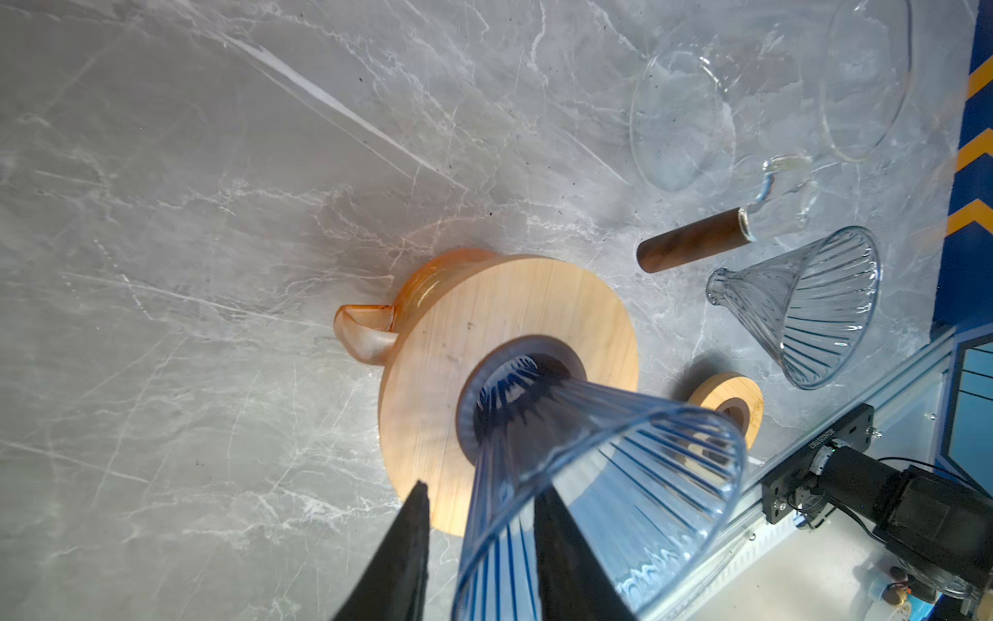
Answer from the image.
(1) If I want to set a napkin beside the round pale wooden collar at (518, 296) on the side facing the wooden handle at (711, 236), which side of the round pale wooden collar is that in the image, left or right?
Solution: right
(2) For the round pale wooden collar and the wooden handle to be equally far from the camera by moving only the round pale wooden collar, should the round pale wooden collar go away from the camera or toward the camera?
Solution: away from the camera
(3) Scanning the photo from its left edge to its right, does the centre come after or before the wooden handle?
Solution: before
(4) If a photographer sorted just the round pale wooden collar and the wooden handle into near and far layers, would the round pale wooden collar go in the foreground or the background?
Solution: the foreground
